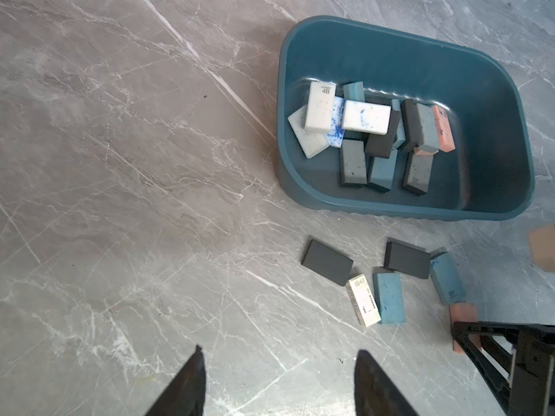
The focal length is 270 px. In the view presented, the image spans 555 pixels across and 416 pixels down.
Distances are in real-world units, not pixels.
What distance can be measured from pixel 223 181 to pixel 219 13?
0.18m

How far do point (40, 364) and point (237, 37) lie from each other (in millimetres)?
328

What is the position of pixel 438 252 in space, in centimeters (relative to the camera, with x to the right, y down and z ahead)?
(17.3, 4.5, 28.5)

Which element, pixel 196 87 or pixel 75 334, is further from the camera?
pixel 196 87

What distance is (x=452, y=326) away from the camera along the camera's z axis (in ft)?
0.86

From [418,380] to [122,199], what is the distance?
1.030 ft

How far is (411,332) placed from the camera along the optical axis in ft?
0.85

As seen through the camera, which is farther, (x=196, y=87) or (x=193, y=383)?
(x=196, y=87)

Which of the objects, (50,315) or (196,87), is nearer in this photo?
(50,315)

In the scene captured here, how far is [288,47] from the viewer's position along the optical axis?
0.752 feet

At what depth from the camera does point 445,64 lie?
0.28 m

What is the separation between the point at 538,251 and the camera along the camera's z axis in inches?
7.56

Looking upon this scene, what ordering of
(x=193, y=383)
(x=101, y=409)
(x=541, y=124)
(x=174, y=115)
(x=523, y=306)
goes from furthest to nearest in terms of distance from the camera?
(x=541, y=124), (x=523, y=306), (x=174, y=115), (x=101, y=409), (x=193, y=383)

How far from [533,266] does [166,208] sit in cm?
40.4

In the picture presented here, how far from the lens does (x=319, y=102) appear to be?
257 millimetres

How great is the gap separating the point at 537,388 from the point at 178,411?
21.7cm

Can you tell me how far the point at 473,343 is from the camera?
245 millimetres

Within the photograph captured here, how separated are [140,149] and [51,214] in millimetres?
86

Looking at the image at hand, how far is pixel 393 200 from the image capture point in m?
0.28

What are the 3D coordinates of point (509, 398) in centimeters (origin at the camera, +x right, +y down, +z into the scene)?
(15.9, 12.2, 17.8)

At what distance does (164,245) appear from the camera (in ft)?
0.77

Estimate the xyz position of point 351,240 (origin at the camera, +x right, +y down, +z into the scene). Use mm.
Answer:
(74, 30, 269)

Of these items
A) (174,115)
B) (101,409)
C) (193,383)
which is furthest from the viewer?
(174,115)
